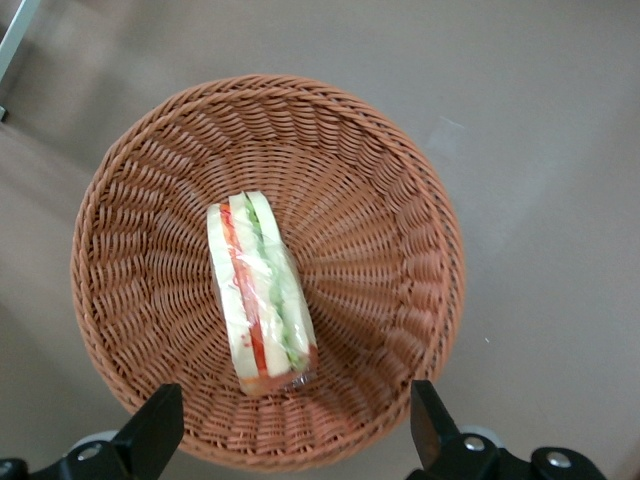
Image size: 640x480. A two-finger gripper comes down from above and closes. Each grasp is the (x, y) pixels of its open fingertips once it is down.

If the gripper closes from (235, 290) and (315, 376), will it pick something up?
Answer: No

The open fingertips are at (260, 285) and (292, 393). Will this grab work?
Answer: No

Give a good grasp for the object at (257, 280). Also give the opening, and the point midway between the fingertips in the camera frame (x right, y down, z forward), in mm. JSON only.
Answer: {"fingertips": [[221, 336], [320, 301]], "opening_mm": 69, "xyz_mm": [-34, 47, 252]}

